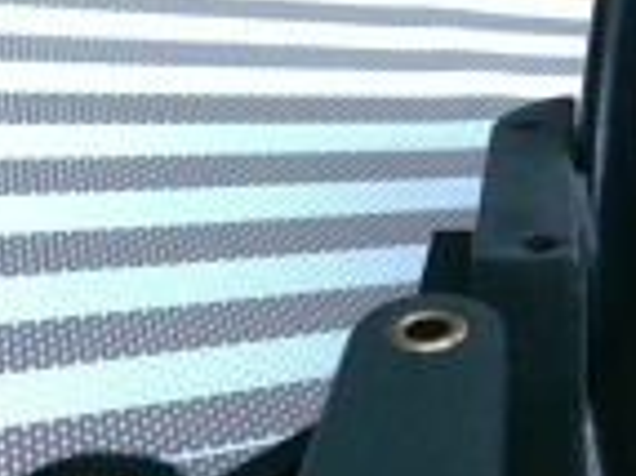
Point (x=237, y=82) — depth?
27.0 centimeters
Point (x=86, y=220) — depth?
22.6 centimeters
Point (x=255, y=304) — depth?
22.0 centimeters
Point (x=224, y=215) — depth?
23.6 centimeters
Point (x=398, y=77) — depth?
28.8 centimeters
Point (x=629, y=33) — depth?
9.9 centimeters
